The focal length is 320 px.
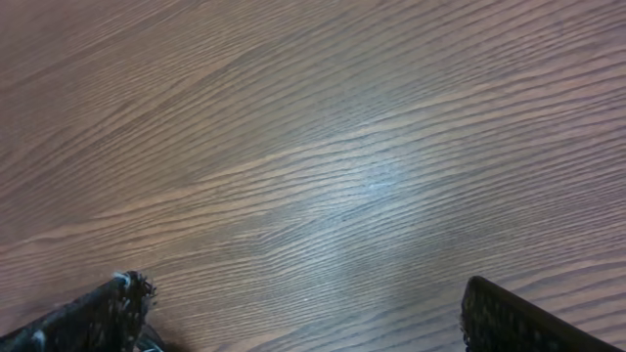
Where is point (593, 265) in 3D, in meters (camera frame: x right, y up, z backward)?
(0.218, -0.070, -0.243)

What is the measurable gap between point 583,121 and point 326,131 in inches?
8.47

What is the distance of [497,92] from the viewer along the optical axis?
278 millimetres

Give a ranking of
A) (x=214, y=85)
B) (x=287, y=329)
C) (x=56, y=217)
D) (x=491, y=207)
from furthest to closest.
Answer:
(x=56, y=217) > (x=214, y=85) > (x=287, y=329) > (x=491, y=207)

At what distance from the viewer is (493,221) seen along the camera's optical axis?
26.3 cm

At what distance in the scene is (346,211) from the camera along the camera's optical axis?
0.960 ft

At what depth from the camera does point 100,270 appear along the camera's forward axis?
34.5 centimetres

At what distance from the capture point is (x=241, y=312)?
0.301 m

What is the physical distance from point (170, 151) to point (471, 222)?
30.7 cm

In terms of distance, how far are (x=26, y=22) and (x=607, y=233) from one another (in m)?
0.694

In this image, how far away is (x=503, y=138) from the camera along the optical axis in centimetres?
27.1

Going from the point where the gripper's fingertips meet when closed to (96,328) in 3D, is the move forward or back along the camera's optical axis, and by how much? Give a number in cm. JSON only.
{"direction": "back", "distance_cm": 2.6}

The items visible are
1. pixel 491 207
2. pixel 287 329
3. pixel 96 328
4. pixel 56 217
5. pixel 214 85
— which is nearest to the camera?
pixel 96 328

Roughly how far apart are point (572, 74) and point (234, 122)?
12.23 inches

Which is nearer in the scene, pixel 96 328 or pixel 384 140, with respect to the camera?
pixel 96 328

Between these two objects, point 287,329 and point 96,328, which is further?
point 287,329

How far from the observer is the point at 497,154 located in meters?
0.270

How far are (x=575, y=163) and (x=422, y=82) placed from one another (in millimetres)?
141

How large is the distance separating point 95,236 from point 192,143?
15.4cm

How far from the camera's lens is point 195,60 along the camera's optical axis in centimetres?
35.7

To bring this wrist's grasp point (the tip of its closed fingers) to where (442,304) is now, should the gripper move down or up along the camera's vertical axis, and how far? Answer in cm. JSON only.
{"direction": "down", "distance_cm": 7.4}

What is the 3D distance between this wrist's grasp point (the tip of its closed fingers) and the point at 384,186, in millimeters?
206

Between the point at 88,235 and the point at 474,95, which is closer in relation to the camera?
the point at 474,95

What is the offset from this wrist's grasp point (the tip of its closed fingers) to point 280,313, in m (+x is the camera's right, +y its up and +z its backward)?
(-0.027, -0.094, -0.198)

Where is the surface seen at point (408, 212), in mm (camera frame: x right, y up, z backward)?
(87, -34, -280)

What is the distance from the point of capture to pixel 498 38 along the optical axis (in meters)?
0.284

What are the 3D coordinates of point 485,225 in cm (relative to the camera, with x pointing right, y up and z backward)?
(14.7, -4.3, -26.4)
